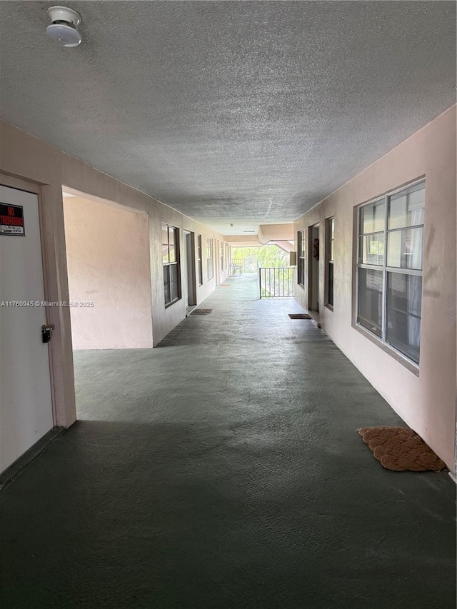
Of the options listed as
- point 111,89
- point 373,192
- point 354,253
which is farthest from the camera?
point 354,253

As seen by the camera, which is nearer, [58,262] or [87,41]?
[87,41]

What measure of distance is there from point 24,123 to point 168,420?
2.60m

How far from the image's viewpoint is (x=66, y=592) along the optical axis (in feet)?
5.61

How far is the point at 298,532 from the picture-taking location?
6.75 ft

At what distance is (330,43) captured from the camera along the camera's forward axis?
5.51ft

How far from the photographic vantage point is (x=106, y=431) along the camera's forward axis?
327cm

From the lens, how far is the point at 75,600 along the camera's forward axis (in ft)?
5.48

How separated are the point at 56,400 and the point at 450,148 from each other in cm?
358

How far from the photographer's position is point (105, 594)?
1.70 meters

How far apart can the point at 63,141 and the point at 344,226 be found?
148 inches

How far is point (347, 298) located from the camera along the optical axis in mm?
5277

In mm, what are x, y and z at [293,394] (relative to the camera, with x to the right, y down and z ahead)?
(684, 952, 3998)

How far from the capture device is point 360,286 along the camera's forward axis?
482 centimetres

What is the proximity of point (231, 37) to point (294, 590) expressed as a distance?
8.03ft

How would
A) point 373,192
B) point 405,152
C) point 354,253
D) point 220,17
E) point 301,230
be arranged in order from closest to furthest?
1. point 220,17
2. point 405,152
3. point 373,192
4. point 354,253
5. point 301,230

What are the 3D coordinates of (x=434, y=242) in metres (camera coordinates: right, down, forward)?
(1.48, -0.45, 2.72)

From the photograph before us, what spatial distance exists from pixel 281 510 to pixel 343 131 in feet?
8.88

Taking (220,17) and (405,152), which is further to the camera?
(405,152)

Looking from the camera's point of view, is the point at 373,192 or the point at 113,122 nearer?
the point at 113,122

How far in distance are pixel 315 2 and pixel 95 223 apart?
517cm

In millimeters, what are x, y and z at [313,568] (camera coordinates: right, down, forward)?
(408, 1273, 1821)

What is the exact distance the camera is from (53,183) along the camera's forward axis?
10.4 feet
